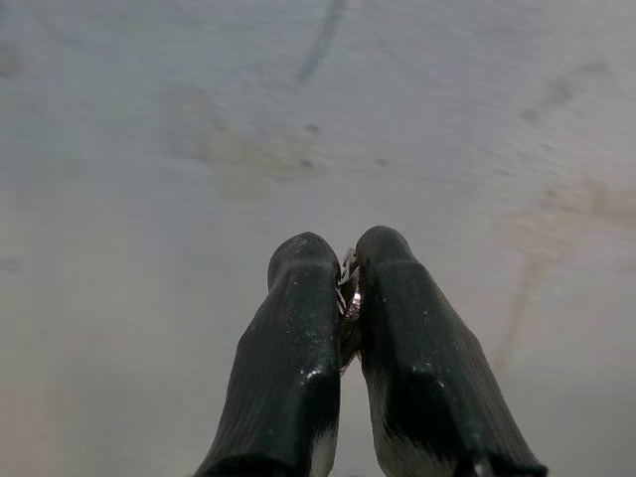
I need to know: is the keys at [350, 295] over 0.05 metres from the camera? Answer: yes
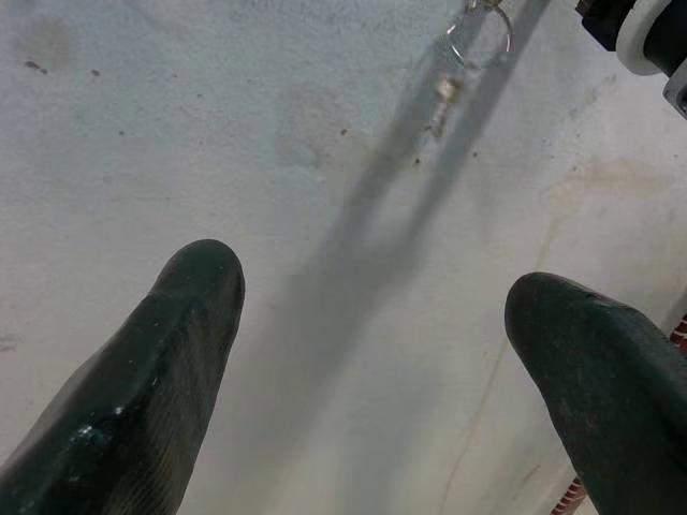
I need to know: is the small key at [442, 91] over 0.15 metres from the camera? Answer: yes
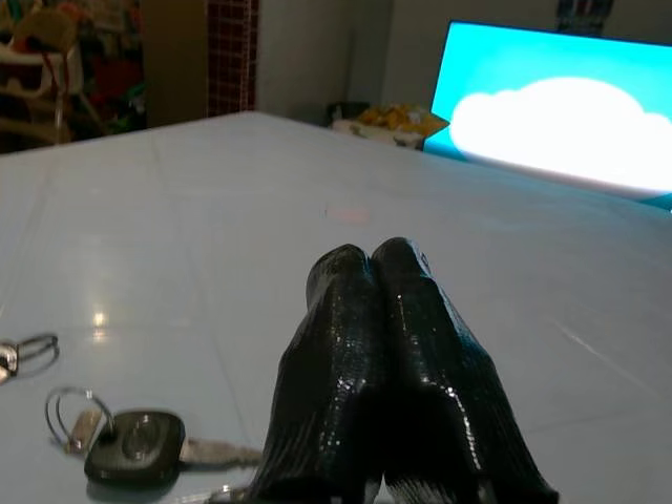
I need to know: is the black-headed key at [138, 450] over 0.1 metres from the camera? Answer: yes
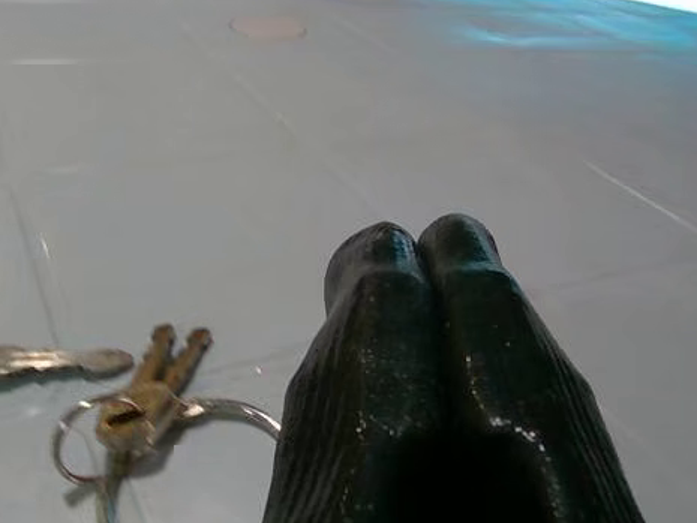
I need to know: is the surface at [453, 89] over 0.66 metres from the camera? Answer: no
